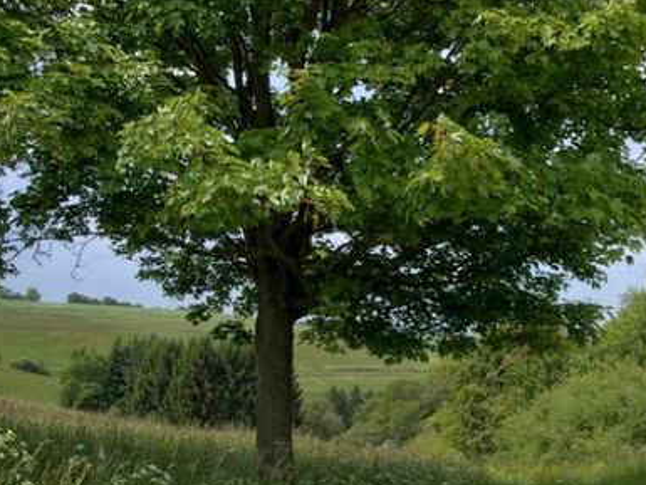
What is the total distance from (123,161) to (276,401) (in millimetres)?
3985

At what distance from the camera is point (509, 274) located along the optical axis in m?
9.17

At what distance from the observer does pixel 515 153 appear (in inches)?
266

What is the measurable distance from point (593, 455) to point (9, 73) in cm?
1565

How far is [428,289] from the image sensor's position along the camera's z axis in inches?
375

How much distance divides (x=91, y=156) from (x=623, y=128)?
505 centimetres

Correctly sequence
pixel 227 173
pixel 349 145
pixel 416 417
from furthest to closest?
pixel 416 417
pixel 349 145
pixel 227 173

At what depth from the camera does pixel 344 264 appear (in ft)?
30.3

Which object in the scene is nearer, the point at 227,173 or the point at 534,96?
the point at 227,173

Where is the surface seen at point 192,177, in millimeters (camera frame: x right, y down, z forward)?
(-863, -437, 6088)

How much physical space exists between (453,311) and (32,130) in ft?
16.6

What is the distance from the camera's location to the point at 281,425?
9.50 metres

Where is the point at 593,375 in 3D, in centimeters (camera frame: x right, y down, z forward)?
(964, 473, 3072)

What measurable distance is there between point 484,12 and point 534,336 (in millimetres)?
4669

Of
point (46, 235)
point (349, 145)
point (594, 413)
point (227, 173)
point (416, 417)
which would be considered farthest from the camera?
point (416, 417)

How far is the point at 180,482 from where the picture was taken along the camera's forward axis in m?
8.18

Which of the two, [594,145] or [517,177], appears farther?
[594,145]

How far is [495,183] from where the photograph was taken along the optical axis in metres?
5.98

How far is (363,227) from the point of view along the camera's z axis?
311 inches

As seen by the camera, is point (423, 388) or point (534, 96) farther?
point (423, 388)

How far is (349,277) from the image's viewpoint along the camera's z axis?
9150 millimetres

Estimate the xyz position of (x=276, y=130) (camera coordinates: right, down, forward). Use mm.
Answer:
(-379, -941, 7543)

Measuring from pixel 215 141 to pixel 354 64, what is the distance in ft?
5.12
